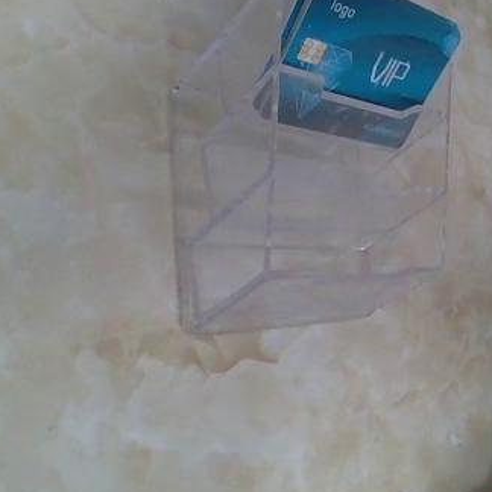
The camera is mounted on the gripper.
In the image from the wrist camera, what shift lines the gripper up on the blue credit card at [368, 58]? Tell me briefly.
Move 32 mm right and 25 mm up to align with the blue credit card at [368, 58].
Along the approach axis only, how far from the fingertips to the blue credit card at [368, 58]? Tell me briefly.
162 mm.
